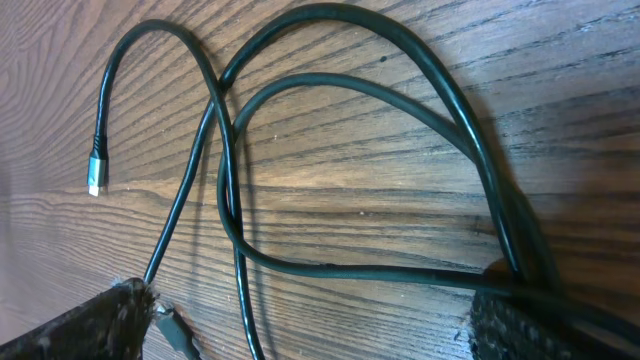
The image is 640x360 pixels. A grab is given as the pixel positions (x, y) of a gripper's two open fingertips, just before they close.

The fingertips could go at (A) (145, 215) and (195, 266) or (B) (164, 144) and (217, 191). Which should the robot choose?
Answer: A

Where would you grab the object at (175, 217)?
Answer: [[156, 203], [193, 249]]

